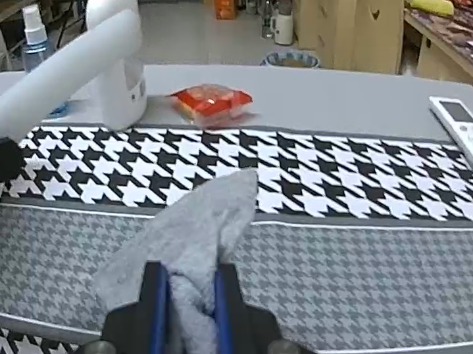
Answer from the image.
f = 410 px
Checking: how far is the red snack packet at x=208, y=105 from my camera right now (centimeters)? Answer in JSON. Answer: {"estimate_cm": 39.4}
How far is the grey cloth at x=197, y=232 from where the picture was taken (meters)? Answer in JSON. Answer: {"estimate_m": 0.132}
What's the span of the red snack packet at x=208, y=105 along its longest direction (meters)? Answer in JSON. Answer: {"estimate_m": 0.076}
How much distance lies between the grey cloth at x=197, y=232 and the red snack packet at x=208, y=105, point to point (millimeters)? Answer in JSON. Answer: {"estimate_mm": 276}
